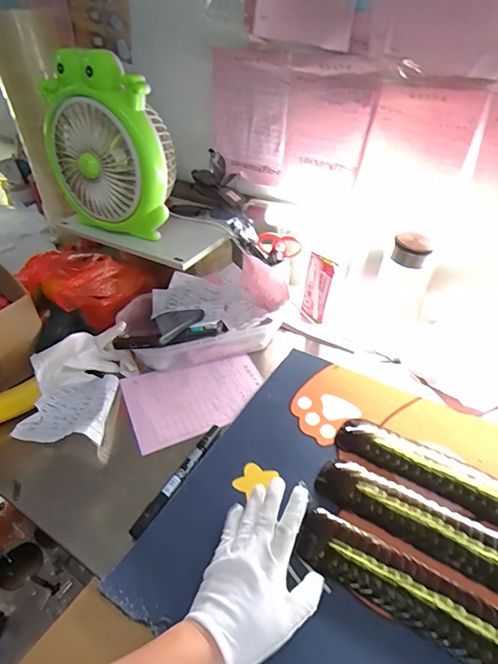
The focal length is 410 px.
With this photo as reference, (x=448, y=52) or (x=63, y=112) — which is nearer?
(x=448, y=52)

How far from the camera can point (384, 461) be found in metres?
0.51

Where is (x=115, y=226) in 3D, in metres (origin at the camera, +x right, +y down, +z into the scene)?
(-0.229, -0.181, 0.697)

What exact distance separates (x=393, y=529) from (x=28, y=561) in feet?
1.63

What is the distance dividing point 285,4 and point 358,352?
0.51 metres

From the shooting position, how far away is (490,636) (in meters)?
0.36

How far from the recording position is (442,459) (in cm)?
50.8

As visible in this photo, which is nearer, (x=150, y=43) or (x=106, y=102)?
(x=106, y=102)

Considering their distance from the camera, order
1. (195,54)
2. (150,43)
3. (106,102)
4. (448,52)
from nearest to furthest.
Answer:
(448,52), (106,102), (150,43), (195,54)

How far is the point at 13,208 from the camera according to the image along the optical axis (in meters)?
1.09

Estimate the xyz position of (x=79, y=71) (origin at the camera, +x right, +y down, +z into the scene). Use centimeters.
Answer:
(-22.4, -34.2, 53.6)

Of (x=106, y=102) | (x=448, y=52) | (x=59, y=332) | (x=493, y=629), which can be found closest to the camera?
(x=493, y=629)

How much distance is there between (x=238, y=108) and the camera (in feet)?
2.24

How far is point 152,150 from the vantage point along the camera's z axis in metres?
0.60

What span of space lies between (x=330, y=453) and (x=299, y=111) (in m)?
0.51

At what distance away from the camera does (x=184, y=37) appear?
2.699 feet

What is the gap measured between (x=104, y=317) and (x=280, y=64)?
0.48m

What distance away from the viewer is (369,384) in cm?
62.1

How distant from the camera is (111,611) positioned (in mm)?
396

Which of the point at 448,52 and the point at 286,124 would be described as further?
the point at 286,124

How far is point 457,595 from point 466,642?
0.04 meters

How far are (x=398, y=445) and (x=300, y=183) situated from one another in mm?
434

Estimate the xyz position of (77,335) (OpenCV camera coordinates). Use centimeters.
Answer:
(-26.2, 0.6, 61.6)
